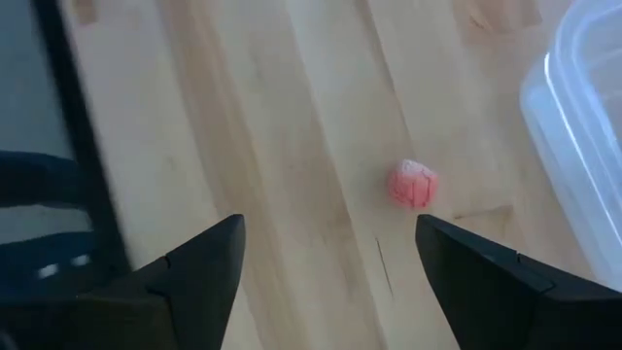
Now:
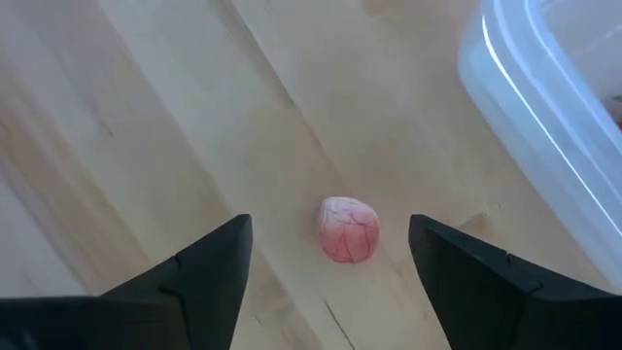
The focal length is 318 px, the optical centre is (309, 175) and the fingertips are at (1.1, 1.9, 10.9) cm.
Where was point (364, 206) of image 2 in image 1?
[429, 170]
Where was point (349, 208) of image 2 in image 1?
[421, 166]
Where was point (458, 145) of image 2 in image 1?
[505, 150]
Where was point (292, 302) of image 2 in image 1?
[352, 233]
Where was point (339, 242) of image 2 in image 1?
[409, 186]
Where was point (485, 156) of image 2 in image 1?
[524, 163]
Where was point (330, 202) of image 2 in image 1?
[408, 161]
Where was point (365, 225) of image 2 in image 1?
[430, 179]
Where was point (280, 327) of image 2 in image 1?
[339, 250]
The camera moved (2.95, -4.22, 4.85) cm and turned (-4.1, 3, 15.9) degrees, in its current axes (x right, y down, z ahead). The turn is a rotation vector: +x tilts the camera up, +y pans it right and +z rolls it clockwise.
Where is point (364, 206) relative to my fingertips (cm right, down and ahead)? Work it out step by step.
In image 1: (429, 170)
Lens distortion: small
Corrected for the turn = (429, 170) rotated by (4.1, -3, -15.9) degrees = (402, 118)
Disparity in y = 118 - 206 = -88 px
Pixels from centre = 118 - 175 = -57 px
Depth = (focal length * move down - pixels from centre * move ahead) / disparity = (318 * (-4.22) - (-57) * 4.85) / (-88) = (-1341.96 - (-276.45)) / (-88) = -1065.51 / (-88) = 12.1 cm
Right of the camera = (x - centre x) * depth / focal length = (364 - 309) * 12.1 / 318 = 2.1 cm
Down from the camera = (y - centre y) * depth / focal length = (206 - 175) * 12.1 / 318 = 1.2 cm
From the fingertips = (right, down, depth) - fingertips = (2.1, 1.2, 12.1) - (1.1, 1.9, 10.9) = (1.0, -0.7, 1.2) cm
Would the fingertips close on that exact spot? maybe
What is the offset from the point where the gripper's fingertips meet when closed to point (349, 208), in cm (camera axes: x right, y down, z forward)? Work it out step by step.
In image 1: (421, 166)
Lens distortion: small
Corrected for the turn = (421, 166) rotated by (4.1, -3, -15.9) degrees = (394, 116)
Disparity in y = 116 - 208 = -92 px
Pixels from centre = 116 - 175 = -59 px
Depth = (focal length * move down - pixels from centre * move ahead) / disparity = (318 * (-4.22) - (-59) * 4.85) / (-92) = (-1341.96 - (-286.15)) / (-92) = -1055.81 / (-92) = 11.5 cm
Right of the camera = (x - centre x) * depth / focal length = (349 - 309) * 11.5 / 318 = 1.4 cm
Down from the camera = (y - centre y) * depth / focal length = (208 - 175) * 11.5 / 318 = 1.2 cm
From the fingertips = (right, down, depth) - fingertips = (1.4, 1.2, 11.5) - (1.1, 1.9, 10.9) = (0.3, -0.7, 0.6) cm
Would the fingertips close on that exact spot? maybe
